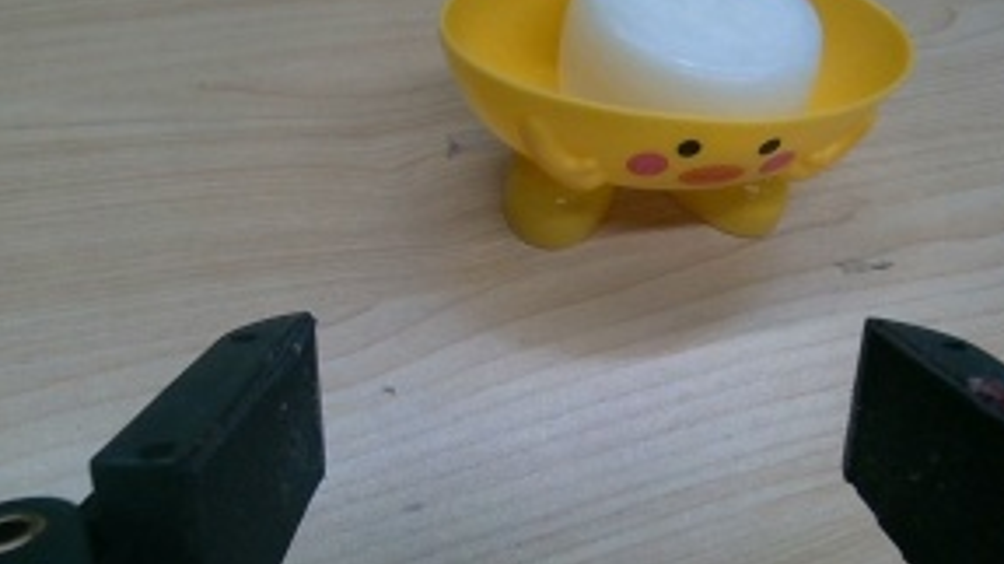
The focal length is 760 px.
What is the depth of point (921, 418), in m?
0.084
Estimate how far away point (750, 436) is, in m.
0.194
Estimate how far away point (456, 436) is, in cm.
18.3
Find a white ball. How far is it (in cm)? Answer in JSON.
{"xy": [694, 36], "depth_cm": 17.9}
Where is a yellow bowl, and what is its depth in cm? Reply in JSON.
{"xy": [596, 148], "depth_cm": 18.0}
